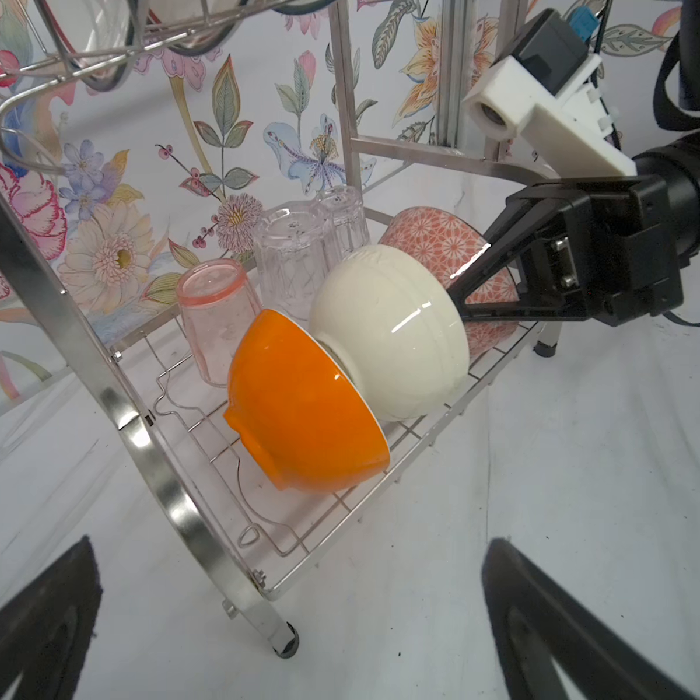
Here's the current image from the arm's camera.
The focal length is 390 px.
If the goal is to get the translucent pink tumbler nearer the photo's vertical midline, should I tap its left or right side?
Options: left | right
-> left
Sweeping your eyes across from the left edge, would the translucent pink tumbler be seen before or after the midpoint?
Options: before | after
-> before
